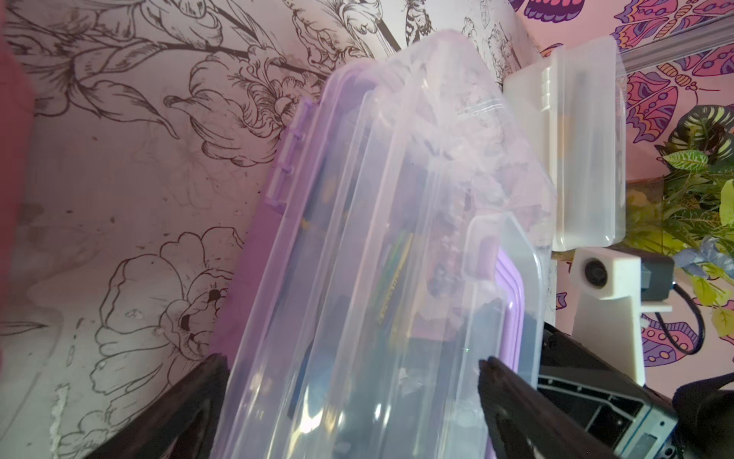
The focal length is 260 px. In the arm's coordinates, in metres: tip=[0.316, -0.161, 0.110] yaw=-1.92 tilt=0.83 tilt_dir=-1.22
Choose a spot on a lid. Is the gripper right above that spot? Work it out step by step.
Lid: at (564, 94)
Where the gripper would land: (259, 309)
Offset right in the picture: about 0.379 m
Offset up in the picture: about 0.222 m
Picture right, in the arm's axes = (cos(yaw), sin(yaw)) = (cos(-1.92), sin(-1.92)) = (-0.342, -0.940)
Picture up, in the arm's axes = (-sin(yaw), cos(yaw)) = (0.940, -0.342)
Move = offset right * picture right + offset up * picture up = 0.379 * (-0.342, -0.940) + 0.222 * (0.940, -0.342) = (0.079, -0.432) m
Goal = tip + move = (0.316, -0.161) + (0.079, -0.432) = (0.395, -0.593) m
Distance to move = sqrt(0.079^2 + (-0.432)^2) = 0.439 m
Lined up (within 0.02 m)? 0.439 >= 0.02, so no
